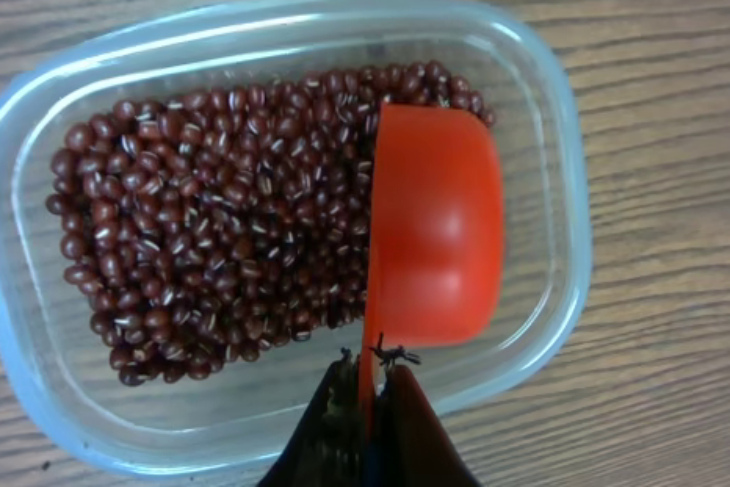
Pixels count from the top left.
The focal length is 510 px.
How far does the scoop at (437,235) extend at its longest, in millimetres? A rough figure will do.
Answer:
56 millimetres
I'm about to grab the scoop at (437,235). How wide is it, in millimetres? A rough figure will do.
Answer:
29 millimetres
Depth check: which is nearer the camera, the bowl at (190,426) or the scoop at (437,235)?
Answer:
The scoop
